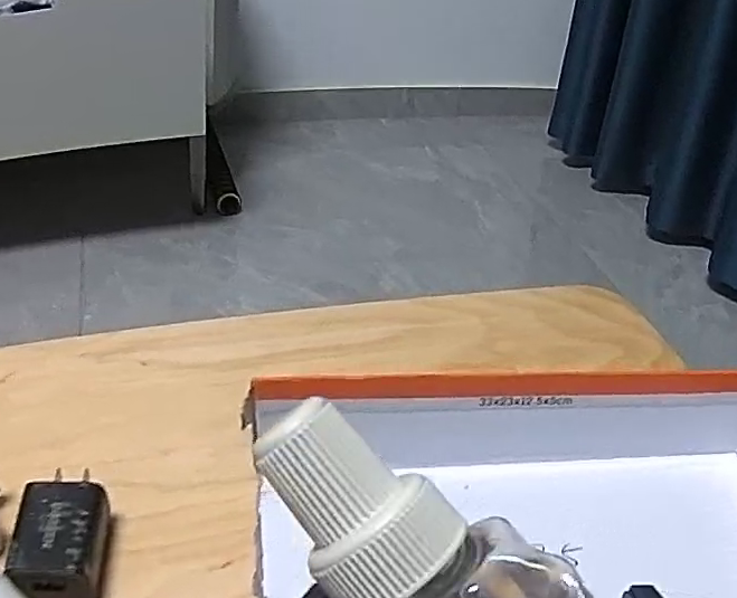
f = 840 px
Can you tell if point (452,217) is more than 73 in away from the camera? no
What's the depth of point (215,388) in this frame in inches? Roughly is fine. In camera coordinates, point (215,388) has a depth of 15 in.
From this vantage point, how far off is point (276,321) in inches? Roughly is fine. The camera sees point (276,321) at a depth of 16 in.
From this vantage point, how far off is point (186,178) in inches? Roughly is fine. The scene depth at point (186,178) is 57 in.
